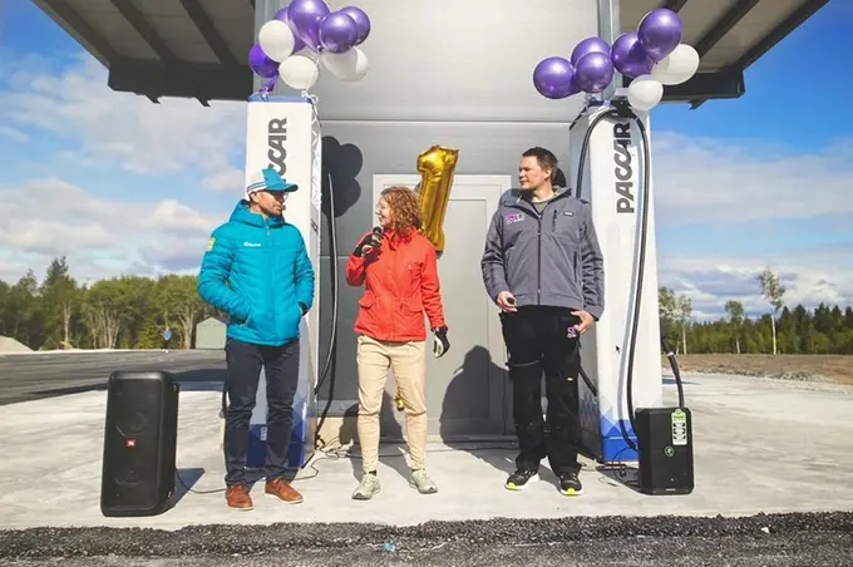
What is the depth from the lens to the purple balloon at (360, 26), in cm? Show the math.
Edges: (343, 7), (363, 42)
Actual span across the view ~ 26.7 cm
Span in the image = sqrt((363 - 343)**2 + (42 - 7)**2) = 40 px
Focal length ~ 590 px
Distance from the camera = focal length * actual span / span in the image = 590 * 26.7 / 40 = 393.8 cm
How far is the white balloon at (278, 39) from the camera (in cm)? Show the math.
Edges: (277, 20), (277, 63)
Actual span across the view ~ 28.6 cm
Span in the image = 63 - 20 = 43 px
Distance from the camera = focal length * actual span / span in the image = 590 * 28.6 / 43 = 392.4 cm
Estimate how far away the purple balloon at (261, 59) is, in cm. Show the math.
Edges: (250, 50), (277, 77)
Actual span across the view ~ 27.7 cm
Span in the image = sqrt((277 - 250)**2 + (77 - 50)**2) = 38 px
Distance from the camera = focal length * actual span / span in the image = 590 * 27.7 / 38 = 430.1 cm
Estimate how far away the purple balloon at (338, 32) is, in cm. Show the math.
Edges: (338, 11), (337, 53)
Actual span across the view ~ 27.4 cm
Span in the image = sqrt((338 - 337)**2 + (53 - 11)**2) = 42 px
Distance from the camera = focal length * actual span / span in the image = 590 * 27.4 / 42 = 384.9 cm
